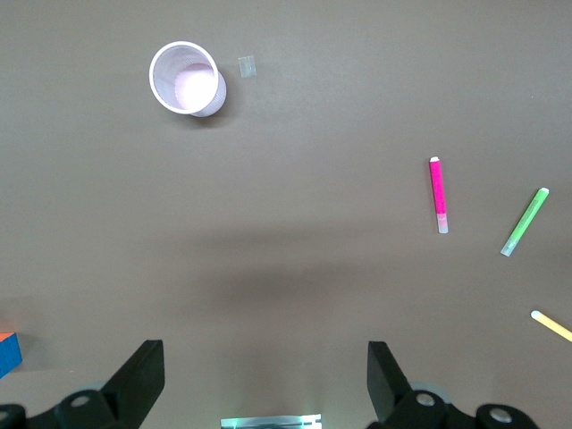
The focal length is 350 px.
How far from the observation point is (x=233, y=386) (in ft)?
2.145

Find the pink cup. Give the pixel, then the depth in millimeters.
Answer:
(186, 78), 538 millimeters

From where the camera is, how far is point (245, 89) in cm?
54.4

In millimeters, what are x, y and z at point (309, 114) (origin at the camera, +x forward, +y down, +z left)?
(555, -166, -33)

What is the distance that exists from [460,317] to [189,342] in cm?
50.2

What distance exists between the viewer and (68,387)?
25.33 inches

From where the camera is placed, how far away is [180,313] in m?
0.619

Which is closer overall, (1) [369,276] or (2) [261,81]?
(2) [261,81]

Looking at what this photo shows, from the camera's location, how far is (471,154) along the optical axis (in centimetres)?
57.6

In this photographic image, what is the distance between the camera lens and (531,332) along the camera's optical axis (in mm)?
649

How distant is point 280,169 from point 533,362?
611 mm

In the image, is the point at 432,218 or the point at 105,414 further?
the point at 432,218

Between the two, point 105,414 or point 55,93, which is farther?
point 55,93

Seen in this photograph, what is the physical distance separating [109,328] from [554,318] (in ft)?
2.700

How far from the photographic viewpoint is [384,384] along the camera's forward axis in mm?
122

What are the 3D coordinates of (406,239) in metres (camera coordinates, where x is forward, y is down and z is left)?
(0.604, 0.038, -0.205)

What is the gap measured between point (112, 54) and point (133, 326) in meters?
0.456

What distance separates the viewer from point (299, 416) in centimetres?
67.3
